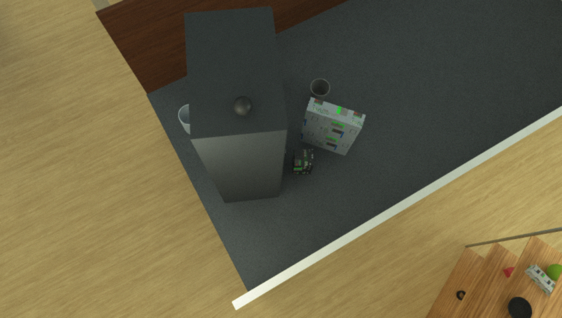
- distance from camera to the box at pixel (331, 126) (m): 1.4
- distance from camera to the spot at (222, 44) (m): 0.9
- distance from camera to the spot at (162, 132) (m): 2.4
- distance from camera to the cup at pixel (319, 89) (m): 1.7
